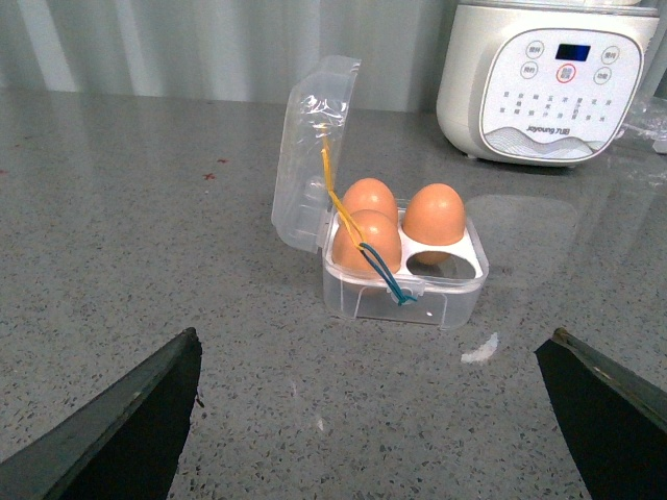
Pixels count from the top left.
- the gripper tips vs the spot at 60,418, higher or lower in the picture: higher
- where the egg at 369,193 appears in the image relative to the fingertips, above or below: above
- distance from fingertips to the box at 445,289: 14.0 cm
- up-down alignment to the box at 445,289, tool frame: down: 6.2 cm
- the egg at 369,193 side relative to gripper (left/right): right
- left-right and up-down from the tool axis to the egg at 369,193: right: 1.5 cm; down: 3.0 cm
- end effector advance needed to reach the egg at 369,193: 17.6 cm
